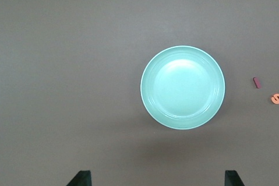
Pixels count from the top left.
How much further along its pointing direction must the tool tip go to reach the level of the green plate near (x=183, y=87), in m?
0.388m
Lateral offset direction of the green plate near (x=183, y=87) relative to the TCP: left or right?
right
